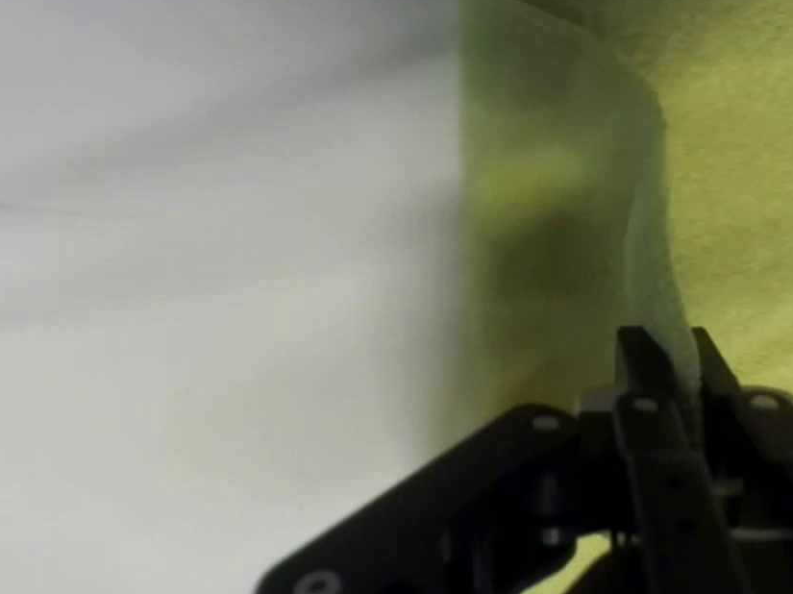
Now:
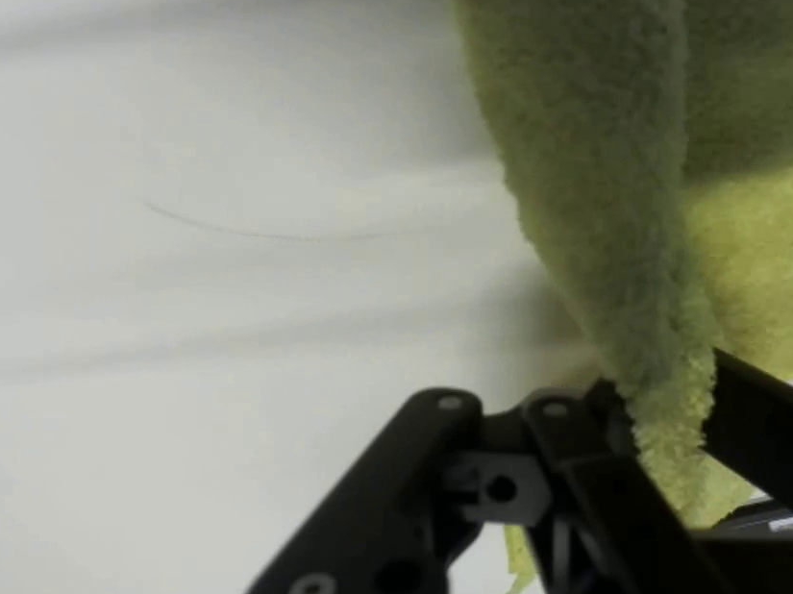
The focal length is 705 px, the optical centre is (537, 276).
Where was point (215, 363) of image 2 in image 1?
out of view
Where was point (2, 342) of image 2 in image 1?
out of view
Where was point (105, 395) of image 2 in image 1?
out of view
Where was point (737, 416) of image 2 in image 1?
on the gripper
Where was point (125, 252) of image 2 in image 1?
out of view
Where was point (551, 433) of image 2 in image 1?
on the gripper
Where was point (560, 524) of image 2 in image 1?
on the gripper
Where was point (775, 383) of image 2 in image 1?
on the gripper
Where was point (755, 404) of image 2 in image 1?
on the gripper
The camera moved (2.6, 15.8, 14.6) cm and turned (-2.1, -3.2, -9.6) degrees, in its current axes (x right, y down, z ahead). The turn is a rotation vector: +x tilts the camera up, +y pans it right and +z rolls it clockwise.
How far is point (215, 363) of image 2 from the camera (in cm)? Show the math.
Same point in image 1: out of view, so can't triangulate
Depth by eye ≈ 22.4 cm
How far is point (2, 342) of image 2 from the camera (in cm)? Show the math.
Same point in image 1: out of view, so can't triangulate
Depth by eye ≈ 21.5 cm
